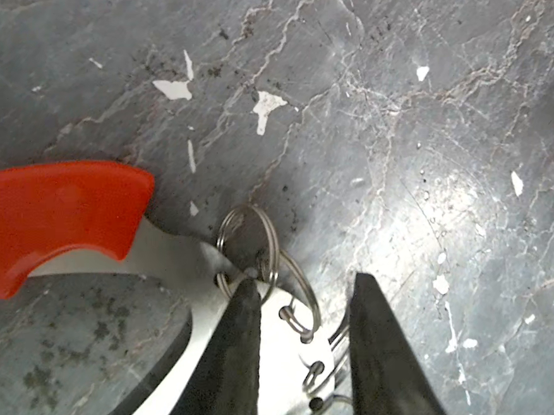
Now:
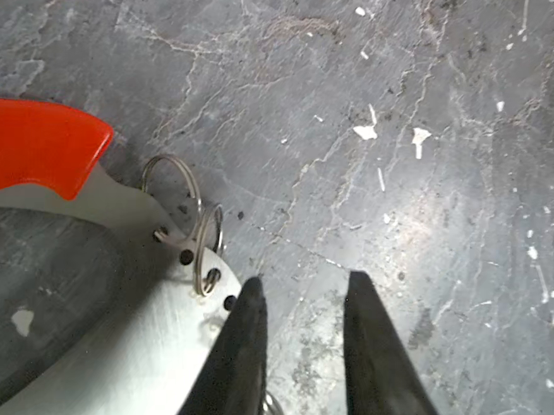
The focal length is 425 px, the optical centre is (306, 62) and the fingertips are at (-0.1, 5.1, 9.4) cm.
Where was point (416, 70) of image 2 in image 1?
[274, 9]
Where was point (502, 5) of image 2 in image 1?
out of view
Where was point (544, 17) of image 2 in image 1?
out of view
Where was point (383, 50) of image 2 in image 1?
out of view
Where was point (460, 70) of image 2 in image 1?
[355, 13]
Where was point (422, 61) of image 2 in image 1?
out of view
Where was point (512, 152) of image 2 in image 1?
[432, 142]
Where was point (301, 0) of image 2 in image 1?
out of view
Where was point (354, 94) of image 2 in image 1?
[159, 35]
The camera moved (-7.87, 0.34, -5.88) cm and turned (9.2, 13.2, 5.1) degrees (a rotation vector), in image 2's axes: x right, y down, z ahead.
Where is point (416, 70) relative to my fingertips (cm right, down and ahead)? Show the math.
In image 1: (274, 9)
Lens distortion: small
Without the rotation = (274, 9) rotated by (-9.2, -13.2, -5.1) degrees = (171, 85)
Parallax in x = 171 − 416 = -245 px
Pixels from centre = 171 − 306 = -135 px
Depth = (focal length × move right − pixels from centre × move ahead) / parallax = (425 × (-7.87) − (-135) × (-5.88)) / (-245) = (-3344.75 − 793.8) / (-245) = -4138.55 / (-245) = 16.9 cm
Right of the camera = (x − centre x) × depth / focal length = (416 − 306) × 16.9 / 425 = 4.4 cm
Down from the camera = (y − centre y) × depth / focal length = (70 − 62) × 16.9 / 425 = 0.3 cm
Offset = (right, down, depth) − fingertips = (4.4, 0.3, 16.9) − (-0.1, 5.1, 9.4) = (4.5, -4.8, 7.5) cm
Would closing now pinch that exact spot? no
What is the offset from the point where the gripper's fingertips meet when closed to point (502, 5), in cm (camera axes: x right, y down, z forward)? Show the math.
In image 1: out of view, so can't triangulate
Depth by eye ≈ 19.4 cm
Right of the camera ≈ 8.9 cm
Down from the camera ≈ -2.4 cm
Offset = (right, down, depth) − fingertips = (8.9, -2.4, 19.4) − (-0.1, 5.1, 9.4) = (9.0, -7.5, 10.0) cm
Would closing now pinch that exact spot? no
